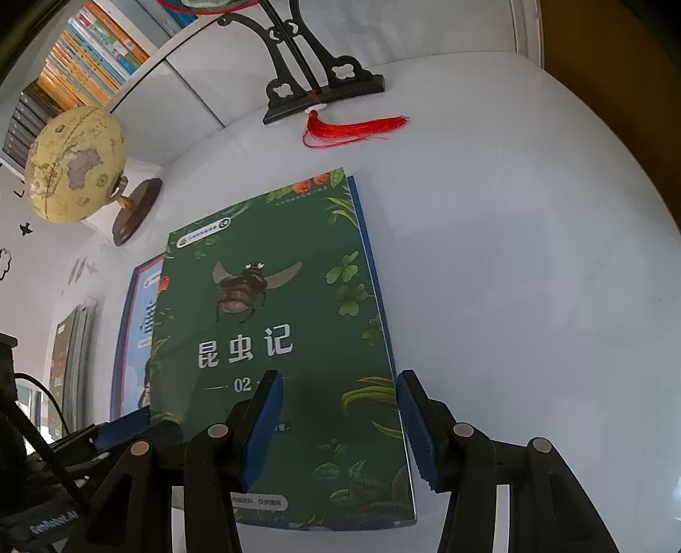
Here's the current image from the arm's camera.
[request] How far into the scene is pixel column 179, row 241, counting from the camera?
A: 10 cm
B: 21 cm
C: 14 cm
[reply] B
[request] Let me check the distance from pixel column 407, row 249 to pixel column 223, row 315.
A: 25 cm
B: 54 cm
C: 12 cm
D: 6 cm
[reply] C
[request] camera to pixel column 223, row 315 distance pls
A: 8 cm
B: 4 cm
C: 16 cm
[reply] C
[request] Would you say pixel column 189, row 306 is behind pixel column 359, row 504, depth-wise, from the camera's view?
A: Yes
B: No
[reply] A
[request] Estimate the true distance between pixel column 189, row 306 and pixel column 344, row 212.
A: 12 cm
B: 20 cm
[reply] A
